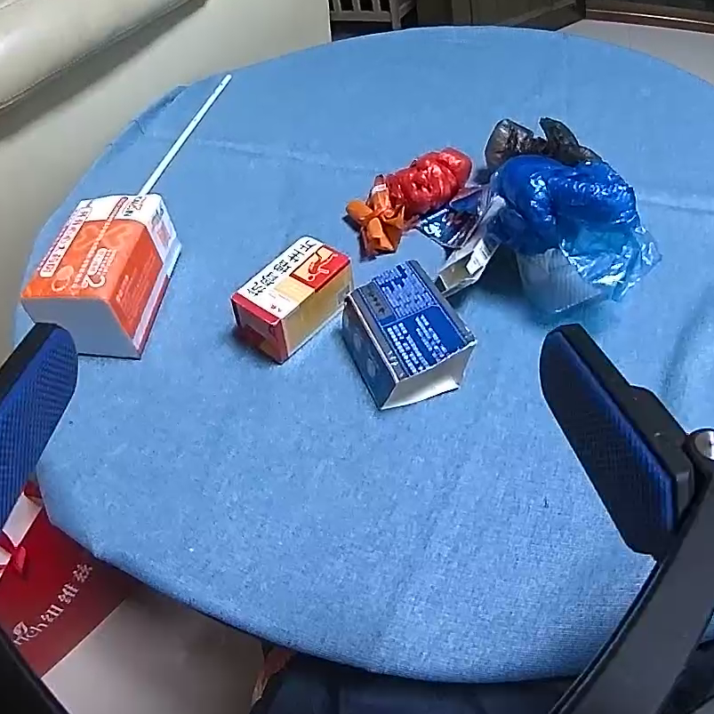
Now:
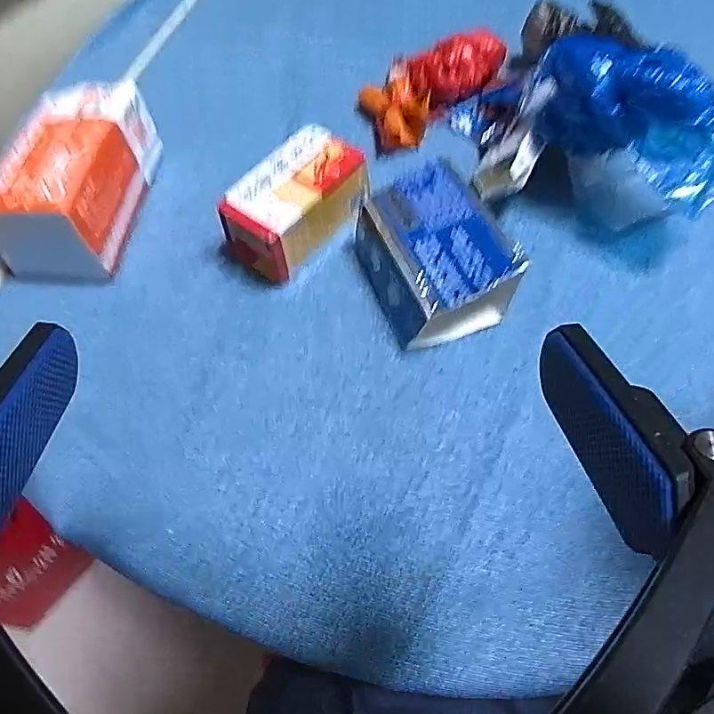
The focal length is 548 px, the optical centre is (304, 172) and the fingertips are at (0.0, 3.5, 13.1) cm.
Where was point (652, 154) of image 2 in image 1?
[582, 250]
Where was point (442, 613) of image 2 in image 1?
[409, 610]
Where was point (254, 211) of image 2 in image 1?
[260, 301]
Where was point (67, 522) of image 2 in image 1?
[101, 544]
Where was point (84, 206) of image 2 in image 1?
[121, 295]
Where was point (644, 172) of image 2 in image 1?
[574, 265]
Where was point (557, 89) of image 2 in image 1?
[504, 202]
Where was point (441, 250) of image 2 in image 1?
[407, 332]
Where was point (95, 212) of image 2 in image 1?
[129, 300]
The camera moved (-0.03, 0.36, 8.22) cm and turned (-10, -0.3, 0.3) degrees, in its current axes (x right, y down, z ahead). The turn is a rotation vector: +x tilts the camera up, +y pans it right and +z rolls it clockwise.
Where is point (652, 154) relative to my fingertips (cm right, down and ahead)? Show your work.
Same point in image 1: (582, 250)
Lens distortion: too large to triangulate
Depth by eye ≈ 25.4 cm
Right of the camera ≈ 18.9 cm
Down from the camera ≈ -1.0 cm
Offset = (right, down, depth) − fingertips = (18.9, -1.0, 25.4) − (0.0, 3.5, 13.1) = (18.9, -4.5, 12.3) cm
If I closed now, would that point be between the fingertips? no
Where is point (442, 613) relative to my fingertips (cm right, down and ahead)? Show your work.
Same point in image 1: (409, 610)
Lens distortion: large, but it has little effect on this depth
With the camera's turn undone = (409, 610) rotated by (10, 0.3, -0.3) degrees = (402, 471)
Parallax in y = 471 − 613 = -142 px
Pixels from centre = 471 − 172 = 299 px
Depth = (focal length × move down − pixels from centre × move ahead) / parallax = (548 × 0.36 − 299 × 8.22) / (-142) = (197.28 − 2457.78) / (-142) = -2260.5 / (-142) = 15.9 cm
Right of the camera ≈ 5.4 cm
Down from the camera ≈ 17.5 cm
Offset = (right, down, depth) − fingertips = (5.4, 17.5, 15.9) − (0.0, 3.5, 13.1) = (5.4, 14.0, 2.8) cm
If I closed now, would that point be between the fingertips? no
